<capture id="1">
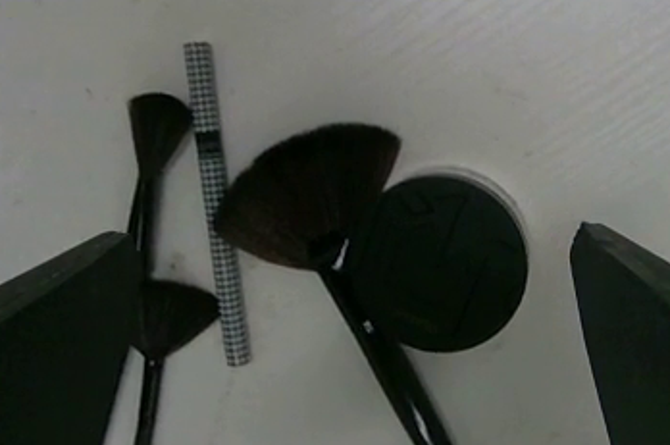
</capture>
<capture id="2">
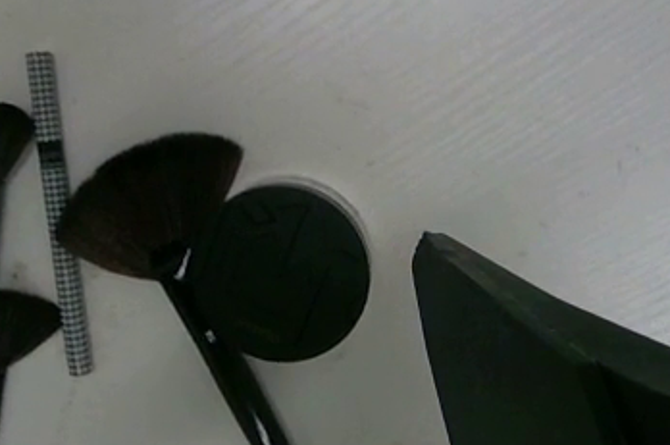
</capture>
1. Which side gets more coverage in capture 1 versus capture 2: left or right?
left
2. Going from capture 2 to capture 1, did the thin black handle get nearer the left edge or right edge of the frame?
right edge
